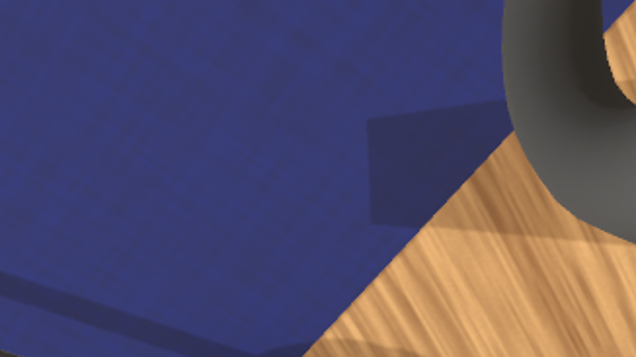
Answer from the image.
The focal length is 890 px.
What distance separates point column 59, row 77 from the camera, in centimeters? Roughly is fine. 13 centimeters
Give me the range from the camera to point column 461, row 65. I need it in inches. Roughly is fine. 5 inches
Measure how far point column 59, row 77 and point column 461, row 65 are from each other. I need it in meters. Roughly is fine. 0.06 meters
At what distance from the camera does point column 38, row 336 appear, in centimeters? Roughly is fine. 15 centimeters
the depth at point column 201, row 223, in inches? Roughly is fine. 5 inches
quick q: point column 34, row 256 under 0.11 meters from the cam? No
